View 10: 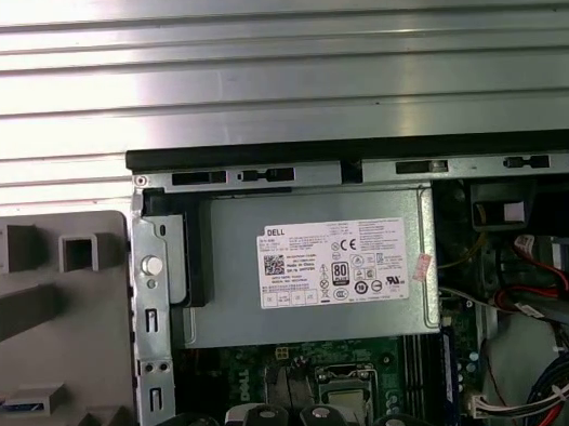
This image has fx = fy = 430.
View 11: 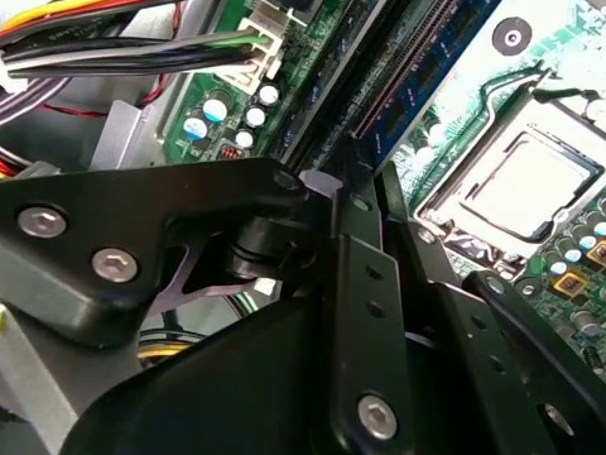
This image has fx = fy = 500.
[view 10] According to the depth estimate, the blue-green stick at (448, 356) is 346 millimetres from the camera.
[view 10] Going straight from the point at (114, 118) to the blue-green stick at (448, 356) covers 345 millimetres.
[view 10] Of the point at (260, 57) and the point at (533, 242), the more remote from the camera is the point at (260, 57).
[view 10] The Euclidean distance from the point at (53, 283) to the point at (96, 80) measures 183 millimetres.
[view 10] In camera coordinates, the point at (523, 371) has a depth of 384 millimetres.
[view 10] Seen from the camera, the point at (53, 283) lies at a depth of 357 millimetres.
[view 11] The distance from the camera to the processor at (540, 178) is 170 millimetres.
